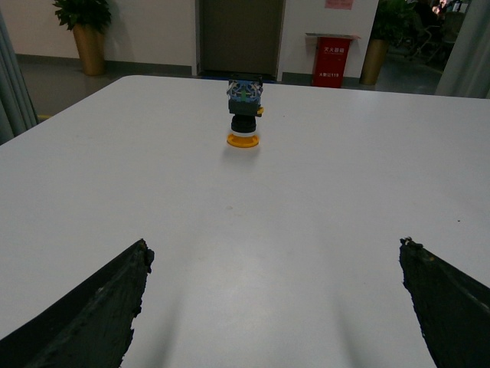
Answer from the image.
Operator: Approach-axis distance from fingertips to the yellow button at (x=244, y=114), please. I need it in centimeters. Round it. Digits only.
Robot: 26
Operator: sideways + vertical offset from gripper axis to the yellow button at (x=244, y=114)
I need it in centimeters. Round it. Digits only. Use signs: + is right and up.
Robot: -1, -3
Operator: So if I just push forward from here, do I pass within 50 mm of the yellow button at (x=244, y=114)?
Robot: yes
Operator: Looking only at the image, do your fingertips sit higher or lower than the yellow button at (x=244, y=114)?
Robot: lower
